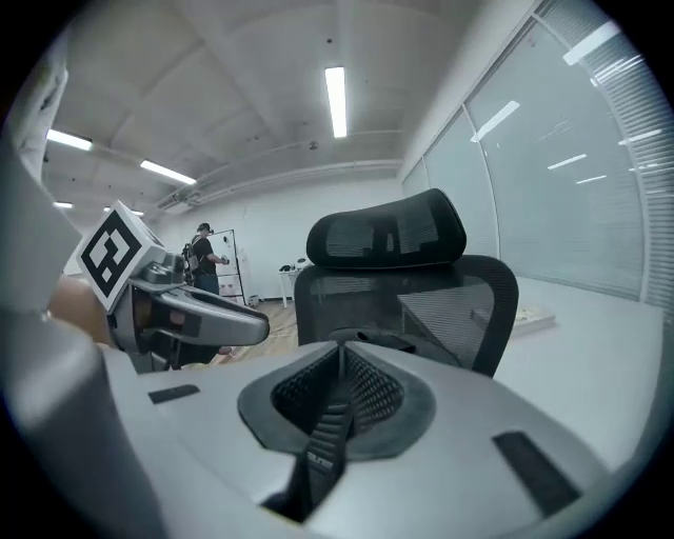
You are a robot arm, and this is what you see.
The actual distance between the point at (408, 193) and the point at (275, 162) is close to 2.88 m.
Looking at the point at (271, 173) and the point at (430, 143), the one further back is the point at (271, 173).
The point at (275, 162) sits 2.98 m from the camera.
